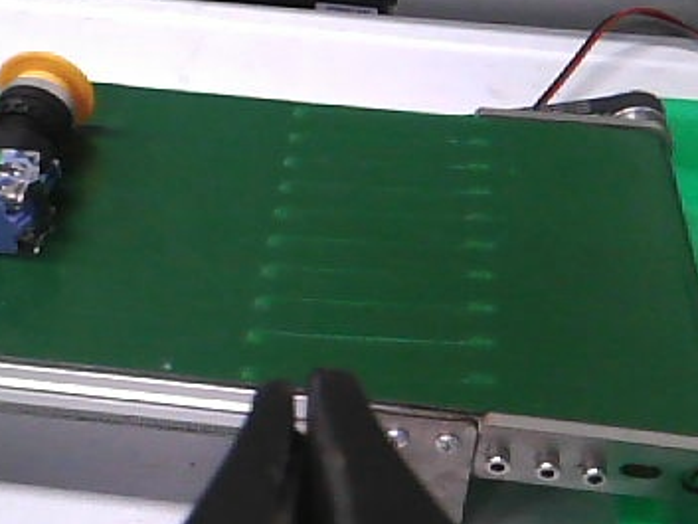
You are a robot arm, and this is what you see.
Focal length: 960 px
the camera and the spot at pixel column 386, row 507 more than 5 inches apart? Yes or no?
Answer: No.
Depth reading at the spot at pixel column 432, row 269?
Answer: Roughly 12.9 inches.
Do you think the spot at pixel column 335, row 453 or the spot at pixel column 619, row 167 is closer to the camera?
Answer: The spot at pixel column 335, row 453.
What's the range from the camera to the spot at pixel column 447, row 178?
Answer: Roughly 14.0 inches.
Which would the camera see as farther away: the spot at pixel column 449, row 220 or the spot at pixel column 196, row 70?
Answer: The spot at pixel column 196, row 70.
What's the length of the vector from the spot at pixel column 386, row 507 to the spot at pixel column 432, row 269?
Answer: Roughly 9.6 inches.
